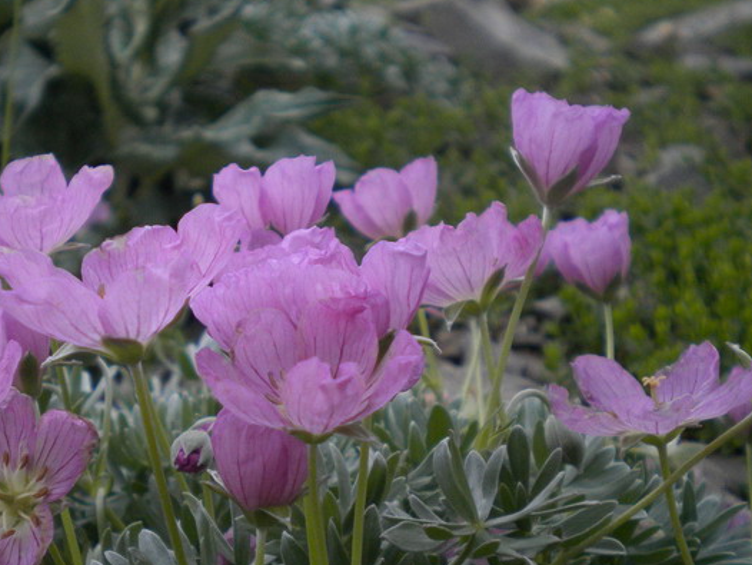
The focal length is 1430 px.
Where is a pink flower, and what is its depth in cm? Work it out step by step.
Position in the image: (119, 283)
Edges: (10, 315), (233, 246)
Size in the image = sqrt((233 - 10)**2 + (315 - 246)**2) = 233 px
Real size ~ 3.8 cm
Depth = focal length * real size / size in the image = 1430 * 3.8 / 233 = 23.3 cm
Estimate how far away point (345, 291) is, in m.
0.227
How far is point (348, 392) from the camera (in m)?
0.223
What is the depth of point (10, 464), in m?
0.262
